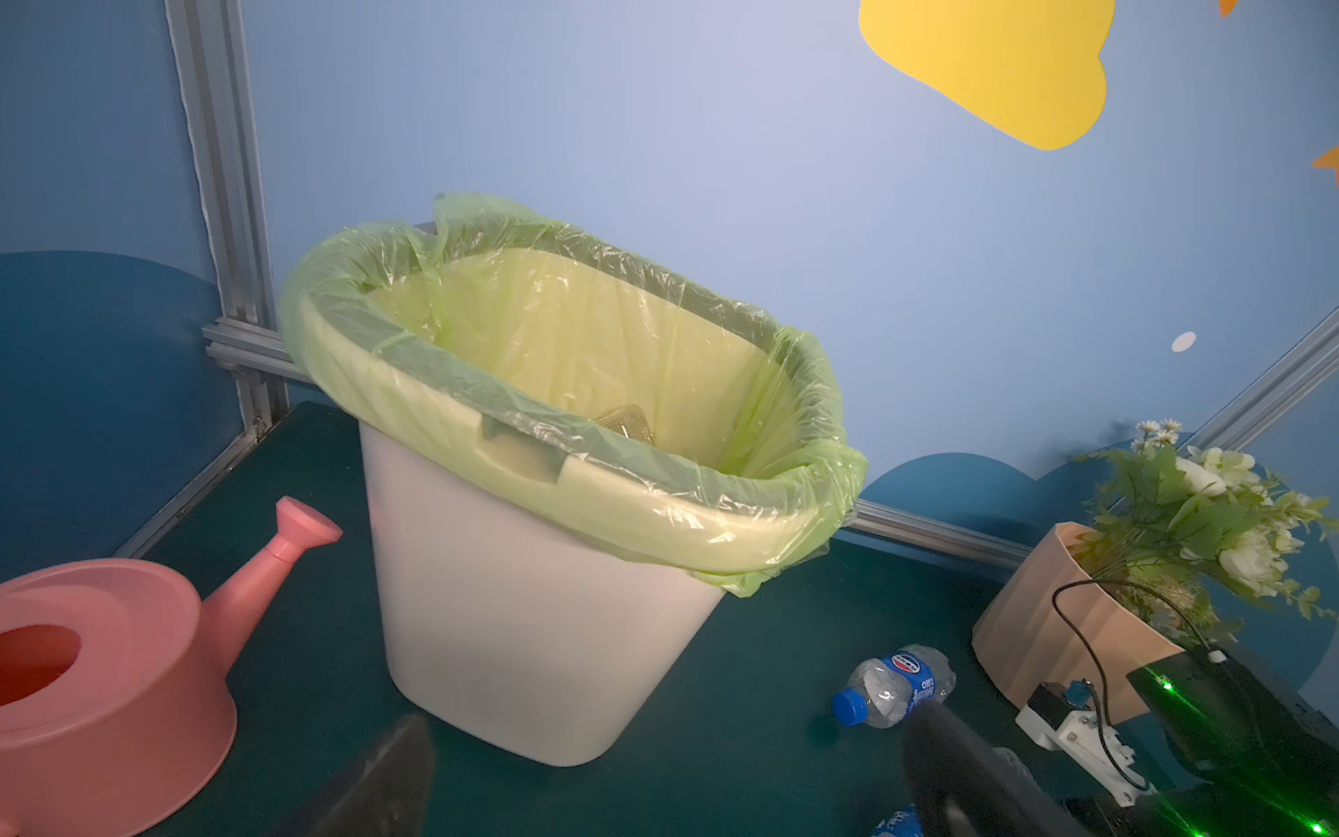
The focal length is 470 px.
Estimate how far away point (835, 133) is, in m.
0.420
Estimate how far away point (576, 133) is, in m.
0.411
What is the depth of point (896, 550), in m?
0.747
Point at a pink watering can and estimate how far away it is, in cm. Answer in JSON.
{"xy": [118, 713], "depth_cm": 21.4}
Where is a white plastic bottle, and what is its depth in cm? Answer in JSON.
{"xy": [890, 684], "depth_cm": 47.3}
